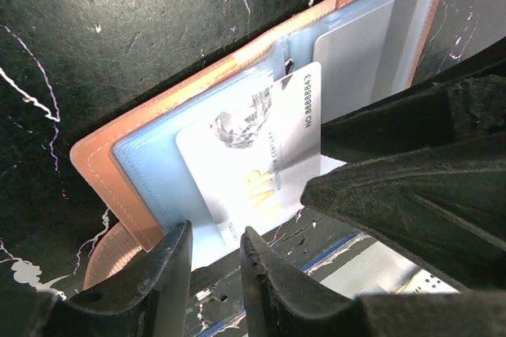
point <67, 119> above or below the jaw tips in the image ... above
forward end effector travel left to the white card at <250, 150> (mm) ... 14
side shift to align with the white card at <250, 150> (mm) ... right 14
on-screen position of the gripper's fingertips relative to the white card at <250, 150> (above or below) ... below
